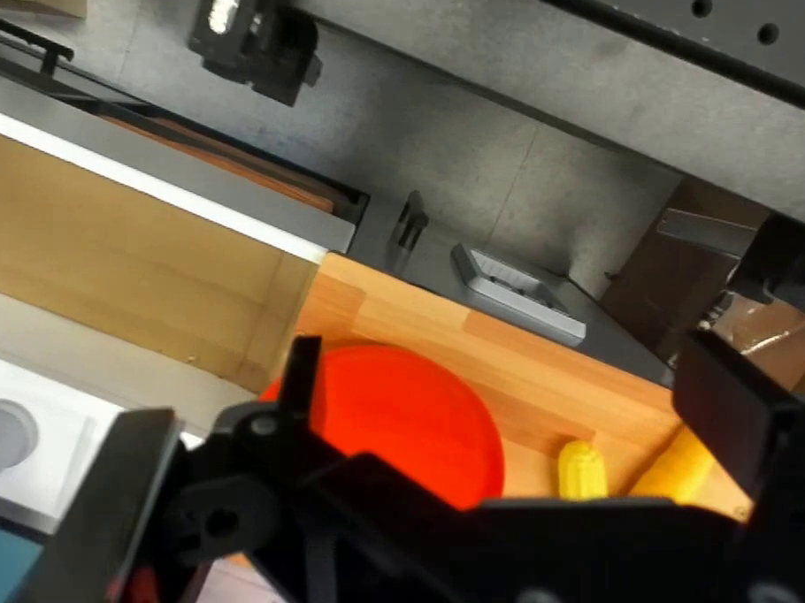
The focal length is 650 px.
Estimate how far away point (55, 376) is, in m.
0.474
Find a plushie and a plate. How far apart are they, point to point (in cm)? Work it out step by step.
Plushie: pixel (674, 471), depth: about 44.6 cm
Plate: pixel (406, 416), depth: about 46.2 cm
Offset in the image plane: about 18.7 cm
Depth offset = 46.2 - 44.6 = 1.6 cm
Total distance = sqrt(offset in the image plane^2 + depth offset^2) = sqrt(18.7^2 + 1.6^2) = 18.8 cm
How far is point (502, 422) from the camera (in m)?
0.464
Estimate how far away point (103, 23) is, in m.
1.003
